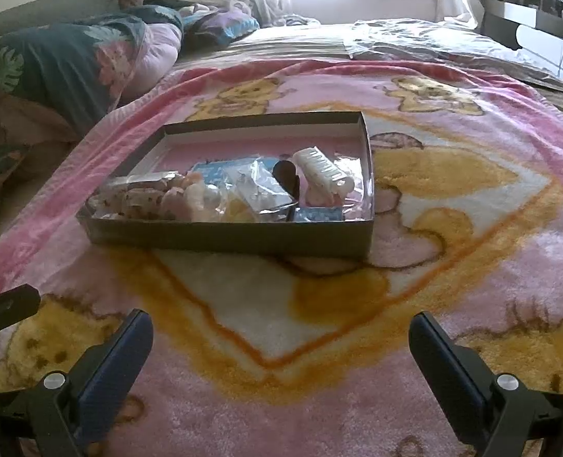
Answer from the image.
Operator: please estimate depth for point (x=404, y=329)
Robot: 199 mm
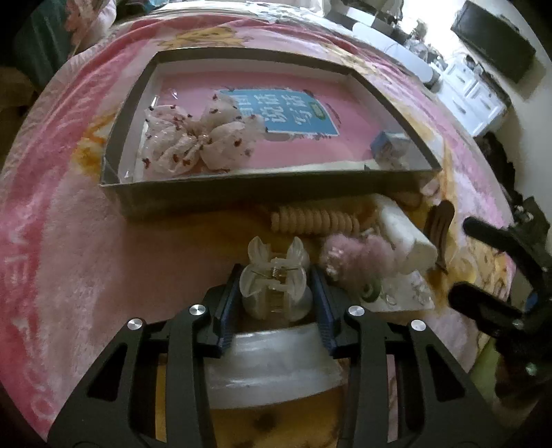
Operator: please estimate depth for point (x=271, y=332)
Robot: 88 mm
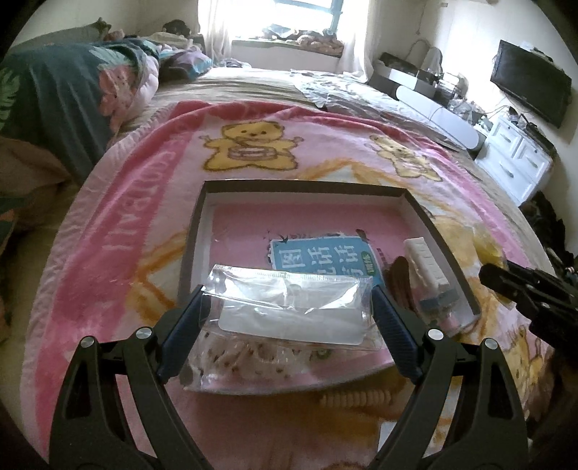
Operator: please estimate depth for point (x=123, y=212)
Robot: 246 mm
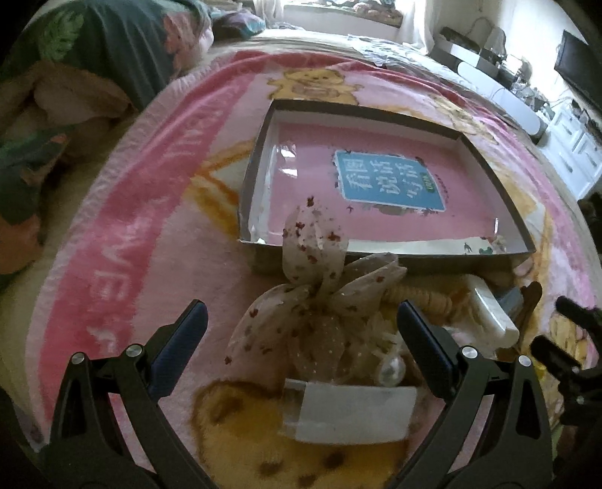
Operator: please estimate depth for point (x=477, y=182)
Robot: 257 mm
